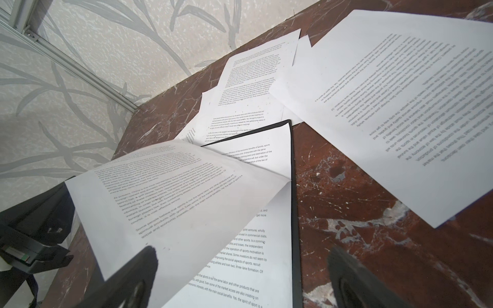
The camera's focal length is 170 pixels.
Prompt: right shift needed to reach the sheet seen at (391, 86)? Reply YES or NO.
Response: YES

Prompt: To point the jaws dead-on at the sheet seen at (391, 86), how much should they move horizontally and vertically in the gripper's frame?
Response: 20.3 centimeters to the right, 6.1 centimeters up

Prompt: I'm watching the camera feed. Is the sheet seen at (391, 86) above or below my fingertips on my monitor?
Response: above

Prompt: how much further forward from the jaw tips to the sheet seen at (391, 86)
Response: about 18.0 centimeters

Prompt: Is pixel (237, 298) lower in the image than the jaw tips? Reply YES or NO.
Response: YES

